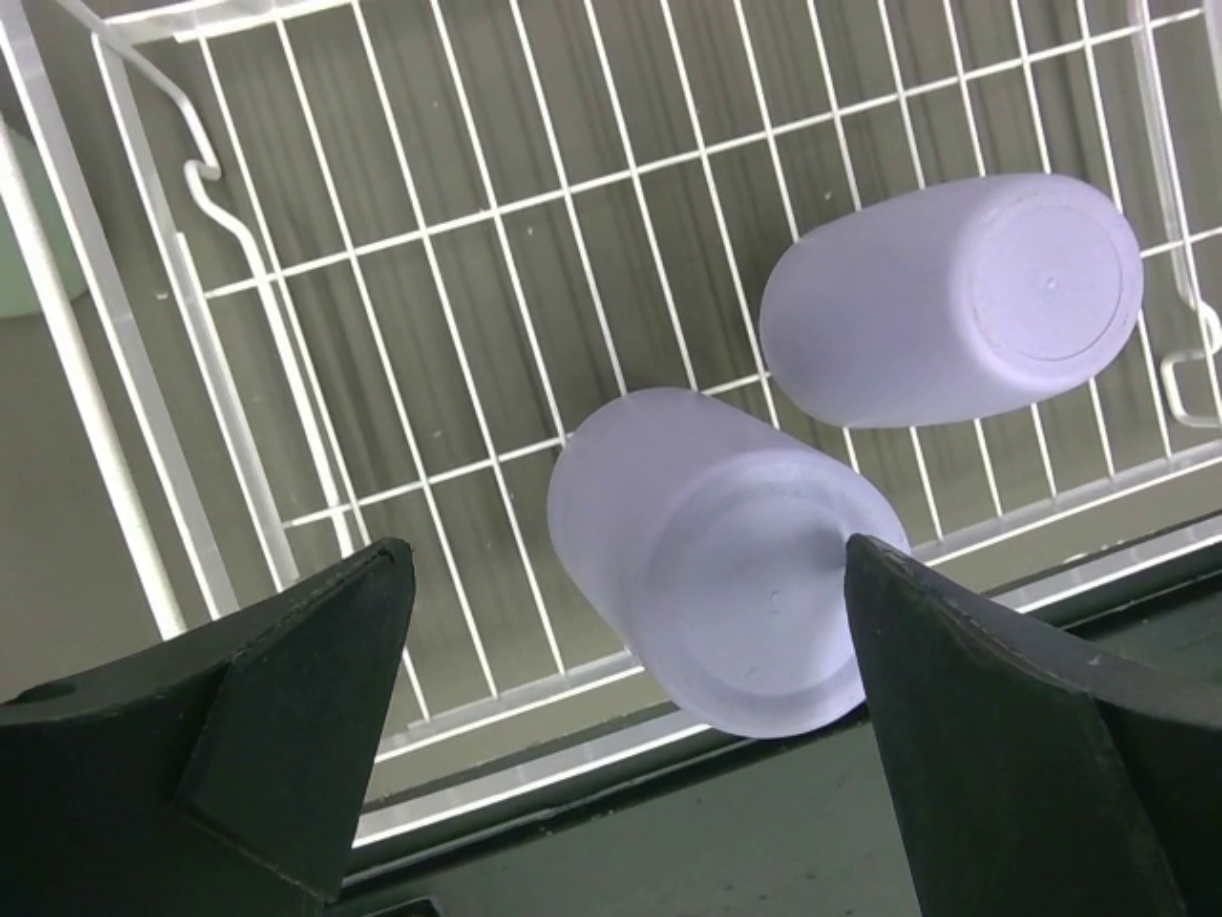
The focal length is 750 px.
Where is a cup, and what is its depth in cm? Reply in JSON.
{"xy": [961, 300], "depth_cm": 17.5}
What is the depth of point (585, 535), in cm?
20.4
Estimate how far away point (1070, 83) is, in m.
0.325
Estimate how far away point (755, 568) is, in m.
0.151
